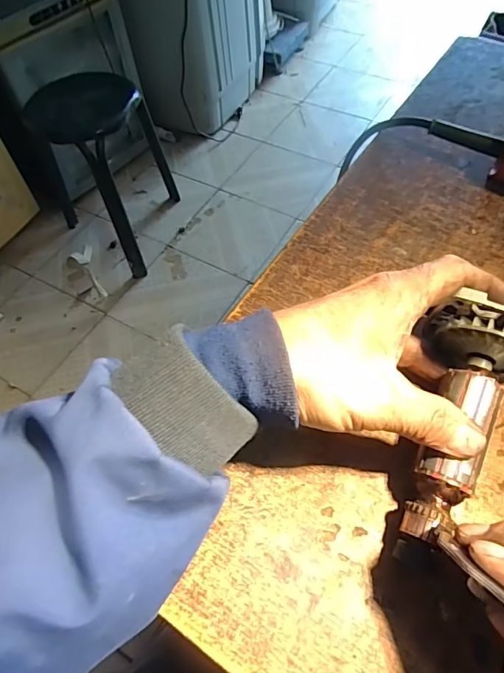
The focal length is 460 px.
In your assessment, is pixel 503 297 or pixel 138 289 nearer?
pixel 503 297

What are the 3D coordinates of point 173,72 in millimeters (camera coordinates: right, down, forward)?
(-247, -830, 1452)

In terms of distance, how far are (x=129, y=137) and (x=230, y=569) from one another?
1532 millimetres

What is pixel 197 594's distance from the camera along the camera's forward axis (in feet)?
0.755

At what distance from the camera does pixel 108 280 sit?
51.63 inches

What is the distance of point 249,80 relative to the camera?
1.706 m

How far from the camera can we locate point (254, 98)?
5.917ft

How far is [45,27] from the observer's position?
1128 mm

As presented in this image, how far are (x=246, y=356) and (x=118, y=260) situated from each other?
3.978 feet

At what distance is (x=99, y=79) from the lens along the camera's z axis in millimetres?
1031

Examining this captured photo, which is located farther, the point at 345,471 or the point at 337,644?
the point at 345,471

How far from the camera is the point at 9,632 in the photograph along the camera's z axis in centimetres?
19.0

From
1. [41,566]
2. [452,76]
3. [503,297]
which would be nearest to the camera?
[41,566]

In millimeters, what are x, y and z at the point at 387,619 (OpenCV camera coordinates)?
(66, 137, 224)

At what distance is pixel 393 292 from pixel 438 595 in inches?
5.94

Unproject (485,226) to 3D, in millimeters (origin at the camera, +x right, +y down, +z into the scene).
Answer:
(176, -83, 348)

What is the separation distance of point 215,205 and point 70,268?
1.595 feet

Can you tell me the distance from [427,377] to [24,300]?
3.992 feet

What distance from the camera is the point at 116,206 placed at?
114.6 cm

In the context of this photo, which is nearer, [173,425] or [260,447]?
[173,425]

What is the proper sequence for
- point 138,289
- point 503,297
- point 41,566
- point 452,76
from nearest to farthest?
point 41,566 < point 503,297 < point 452,76 < point 138,289

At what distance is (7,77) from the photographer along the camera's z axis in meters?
1.132

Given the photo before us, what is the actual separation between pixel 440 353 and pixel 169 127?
1.584 metres
